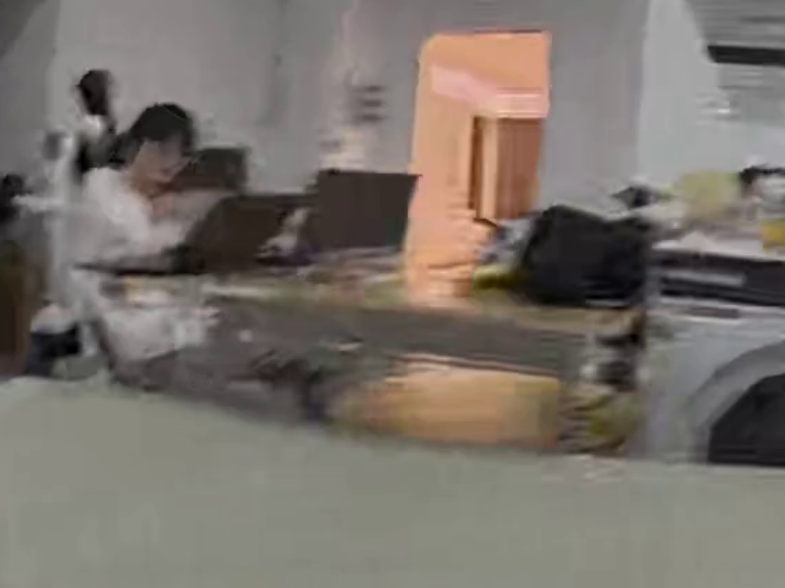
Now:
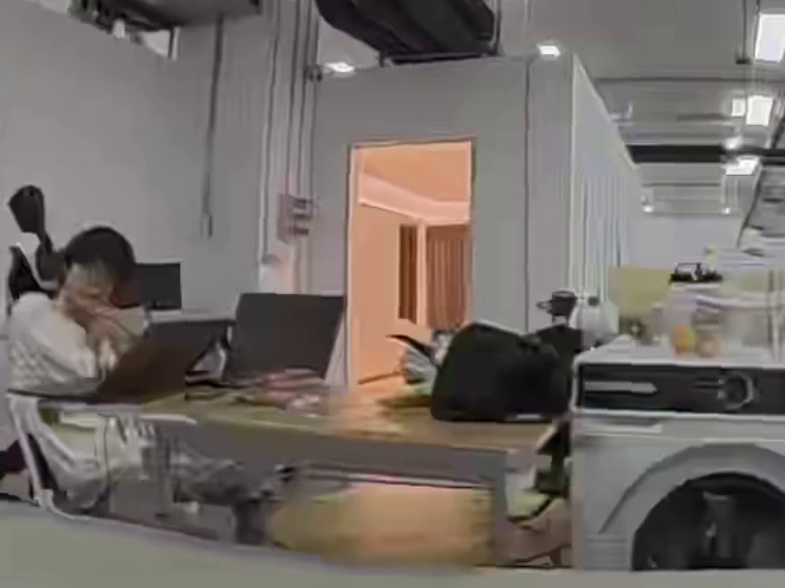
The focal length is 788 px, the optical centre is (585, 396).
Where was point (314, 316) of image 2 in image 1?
[388, 196]
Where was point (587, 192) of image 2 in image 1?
[662, 90]
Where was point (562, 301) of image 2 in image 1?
[637, 193]
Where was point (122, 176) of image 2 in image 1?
[189, 61]
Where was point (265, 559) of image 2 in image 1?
[324, 439]
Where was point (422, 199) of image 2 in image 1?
[495, 90]
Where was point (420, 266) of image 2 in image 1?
[490, 159]
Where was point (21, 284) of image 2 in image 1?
[86, 163]
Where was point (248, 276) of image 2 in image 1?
[318, 160]
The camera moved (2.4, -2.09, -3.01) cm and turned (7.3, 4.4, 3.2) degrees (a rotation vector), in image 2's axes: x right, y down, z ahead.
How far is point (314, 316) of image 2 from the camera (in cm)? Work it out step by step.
In image 1: (388, 196)
Lens distortion: too large to triangulate
Depth by eye ≈ 172.5 cm
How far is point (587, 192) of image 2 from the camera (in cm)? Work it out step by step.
In image 1: (662, 90)
Lens distortion: too large to triangulate
Depth by eye ≈ 685.5 cm
